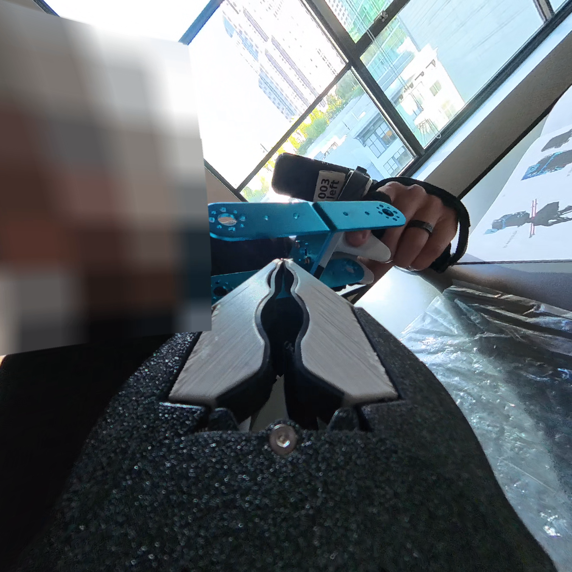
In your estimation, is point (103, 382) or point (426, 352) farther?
point (103, 382)

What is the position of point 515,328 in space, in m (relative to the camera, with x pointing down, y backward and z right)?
(0.032, -0.178, 0.171)

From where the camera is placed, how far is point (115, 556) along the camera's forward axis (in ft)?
0.123

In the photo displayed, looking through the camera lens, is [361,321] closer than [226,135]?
Yes

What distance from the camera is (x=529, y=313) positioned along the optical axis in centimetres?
17.8

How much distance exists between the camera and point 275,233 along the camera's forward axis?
112mm

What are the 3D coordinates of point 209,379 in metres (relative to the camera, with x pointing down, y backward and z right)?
(0.026, -0.068, -0.022)

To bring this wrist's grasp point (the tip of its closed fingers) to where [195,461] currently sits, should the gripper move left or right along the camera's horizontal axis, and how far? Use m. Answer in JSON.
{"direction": "left", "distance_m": 0.017}

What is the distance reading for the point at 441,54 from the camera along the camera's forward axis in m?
1.697

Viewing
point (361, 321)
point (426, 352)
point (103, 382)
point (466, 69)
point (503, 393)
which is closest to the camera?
point (361, 321)

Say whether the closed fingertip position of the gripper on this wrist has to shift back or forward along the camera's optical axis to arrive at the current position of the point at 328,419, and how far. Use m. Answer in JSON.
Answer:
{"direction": "back", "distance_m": 0.081}

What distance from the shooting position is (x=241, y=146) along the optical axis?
1726 millimetres

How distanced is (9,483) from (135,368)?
0.140m

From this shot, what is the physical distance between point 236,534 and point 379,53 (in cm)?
238.6

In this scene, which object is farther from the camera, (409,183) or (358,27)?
(358,27)

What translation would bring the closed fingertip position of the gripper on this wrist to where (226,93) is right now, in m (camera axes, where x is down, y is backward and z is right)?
(-1.279, -1.466, -0.402)

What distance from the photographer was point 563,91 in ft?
5.167

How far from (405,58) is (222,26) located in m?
1.245

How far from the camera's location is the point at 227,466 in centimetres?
4.7

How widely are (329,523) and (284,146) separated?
2058mm

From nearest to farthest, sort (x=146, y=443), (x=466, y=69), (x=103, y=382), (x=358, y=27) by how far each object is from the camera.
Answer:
(x=146, y=443) < (x=103, y=382) < (x=358, y=27) < (x=466, y=69)

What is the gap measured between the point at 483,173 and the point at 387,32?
3.773ft

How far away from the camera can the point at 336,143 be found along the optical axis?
182.1 centimetres

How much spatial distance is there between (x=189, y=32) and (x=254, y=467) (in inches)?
87.78

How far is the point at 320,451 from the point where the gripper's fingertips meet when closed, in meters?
0.114

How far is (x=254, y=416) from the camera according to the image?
364 millimetres

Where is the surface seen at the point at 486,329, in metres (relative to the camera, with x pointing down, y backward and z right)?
(0.035, -0.194, 0.162)
